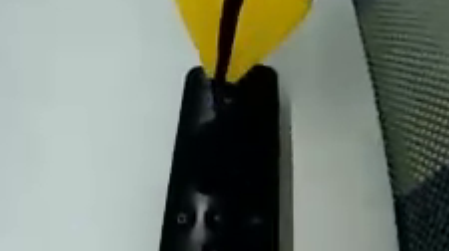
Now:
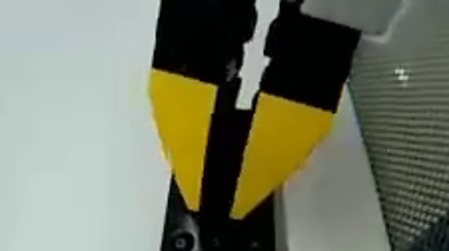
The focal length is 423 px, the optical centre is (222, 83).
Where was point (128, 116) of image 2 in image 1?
[130, 60]
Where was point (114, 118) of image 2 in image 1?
[115, 63]
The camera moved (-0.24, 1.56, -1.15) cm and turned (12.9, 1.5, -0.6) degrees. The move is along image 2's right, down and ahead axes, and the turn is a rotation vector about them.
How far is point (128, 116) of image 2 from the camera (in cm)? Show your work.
Match in image 1: (130, 60)
Lens distortion: small
With the camera's turn undone = (130, 60) rotated by (-12.9, -1.5, 0.6) degrees = (117, 155)
Disparity in y = 155 - 116 = 39 px
Pixels from centre = 155 - 83 = 72 px
Depth = (focal length · move down - pixels from centre · move ahead) / disparity = (423 · 1.56 - 72 · (-1.15)) / 39 = (659.88 - (-82.8)) / 39 = 742.68 / 39 = 19.0 cm
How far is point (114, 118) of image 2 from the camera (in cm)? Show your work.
Match in image 1: (115, 63)
Lens distortion: small
With the camera's turn undone = (115, 63) rotated by (-12.9, -1.5, 0.6) degrees = (101, 158)
Disparity in y = 158 - 118 = 40 px
Pixels from centre = 158 - 83 = 75 px
Depth = (focal length · move down - pixels from centre · move ahead) / disparity = (423 · 1.56 - 75 · (-1.15)) / 40 = (659.88 - (-86.25)) / 40 = 746.13 / 40 = 18.7 cm
